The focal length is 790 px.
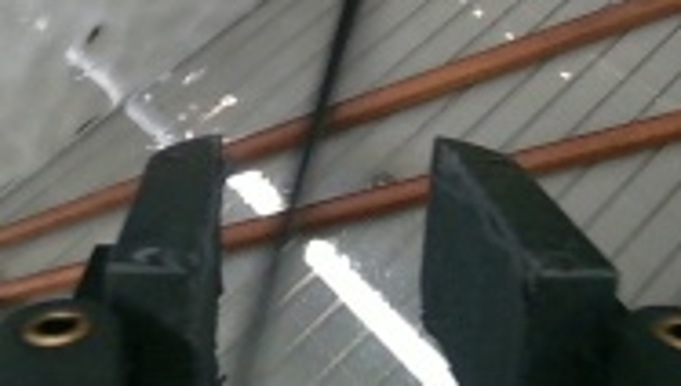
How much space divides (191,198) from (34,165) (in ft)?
0.512

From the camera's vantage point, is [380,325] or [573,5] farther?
[573,5]

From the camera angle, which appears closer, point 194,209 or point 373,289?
point 194,209

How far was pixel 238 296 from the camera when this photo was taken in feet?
0.684

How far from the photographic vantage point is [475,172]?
0.302 feet

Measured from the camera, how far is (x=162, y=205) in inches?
3.31

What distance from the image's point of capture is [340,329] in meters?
0.205

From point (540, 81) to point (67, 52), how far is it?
0.451 feet

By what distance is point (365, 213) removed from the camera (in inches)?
8.62

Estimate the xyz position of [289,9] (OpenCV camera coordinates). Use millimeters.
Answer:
(-17, -60, 254)

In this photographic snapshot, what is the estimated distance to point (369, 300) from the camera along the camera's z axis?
0.685ft

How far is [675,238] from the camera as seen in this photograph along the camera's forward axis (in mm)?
219

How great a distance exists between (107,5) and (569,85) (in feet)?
0.446

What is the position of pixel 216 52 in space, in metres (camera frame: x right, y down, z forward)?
(-0.039, -0.044, 0.246)

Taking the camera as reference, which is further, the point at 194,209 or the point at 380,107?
the point at 380,107

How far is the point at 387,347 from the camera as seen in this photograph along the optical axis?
0.203 m

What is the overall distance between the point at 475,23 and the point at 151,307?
0.200 metres
